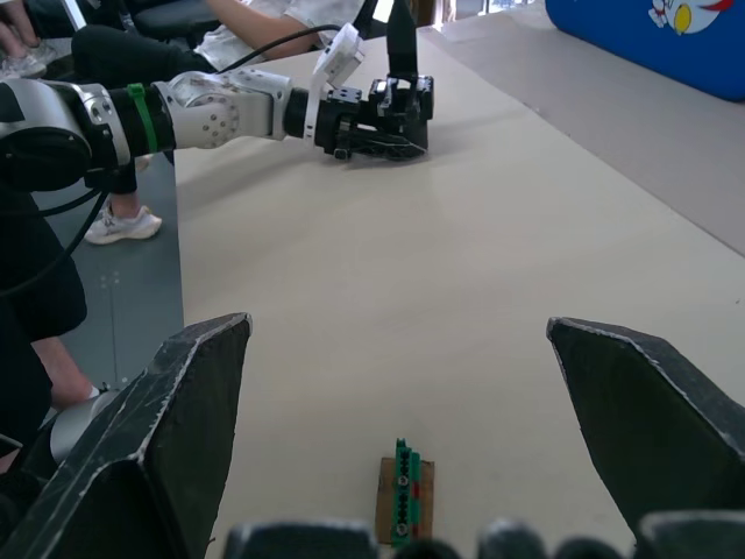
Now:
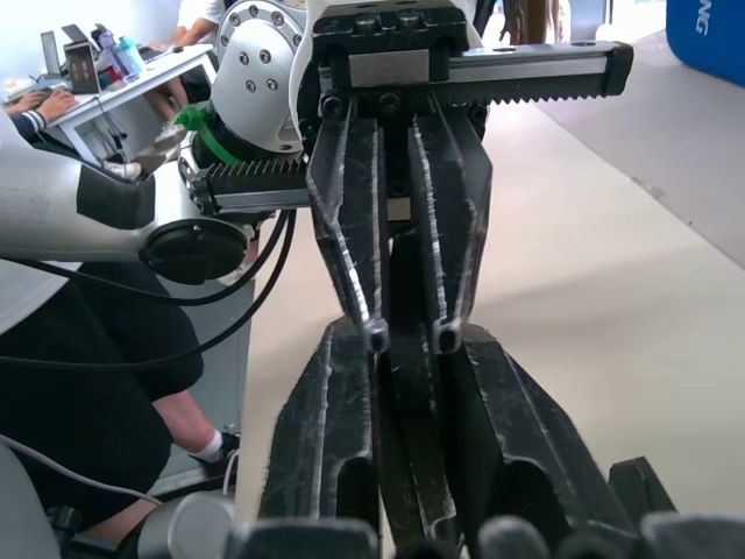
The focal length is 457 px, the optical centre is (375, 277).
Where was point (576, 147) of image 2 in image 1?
[476, 80]
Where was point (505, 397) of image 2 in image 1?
on the gripper
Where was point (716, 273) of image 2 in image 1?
[588, 164]
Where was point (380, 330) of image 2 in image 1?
moved
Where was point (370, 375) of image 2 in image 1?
on the gripper
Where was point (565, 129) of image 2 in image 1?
[465, 67]
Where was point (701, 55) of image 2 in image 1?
[570, 20]
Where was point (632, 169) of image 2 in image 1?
[522, 97]
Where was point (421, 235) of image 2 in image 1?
moved
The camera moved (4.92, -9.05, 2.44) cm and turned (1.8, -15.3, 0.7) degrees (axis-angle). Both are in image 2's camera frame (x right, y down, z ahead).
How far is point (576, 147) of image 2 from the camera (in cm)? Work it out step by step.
Same point in image 1: (476, 80)
Lens distortion: small
Without the rotation = (476, 80) rotated by (-1.8, 15.3, -0.7) degrees = (610, 76)
Parallax in y = 76 - 147 = -71 px
Pixels from centre = 76 - 277 = -201 px
Depth = (focal length · move down - pixels from centre · move ahead) / parallax = (457 · (-9.05) - (-201) · 2.44) / (-71) = (-4135.85 - (-490.44)) / (-71) = -3645.41 / (-71) = 51.3 cm
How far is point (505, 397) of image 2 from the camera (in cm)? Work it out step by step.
Same point in image 1: it moves with the camera, so can't triangulate
Depth by eye ≈ 6.4 cm
